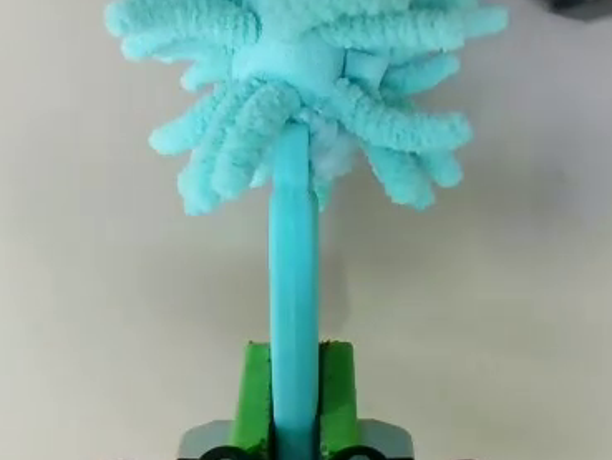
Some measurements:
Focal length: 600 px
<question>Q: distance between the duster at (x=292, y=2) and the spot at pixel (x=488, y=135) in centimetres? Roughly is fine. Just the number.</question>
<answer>12</answer>
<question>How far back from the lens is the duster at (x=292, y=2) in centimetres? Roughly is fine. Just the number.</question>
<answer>9</answer>
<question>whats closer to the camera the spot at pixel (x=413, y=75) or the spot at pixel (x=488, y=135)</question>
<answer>spot at pixel (x=413, y=75)</answer>
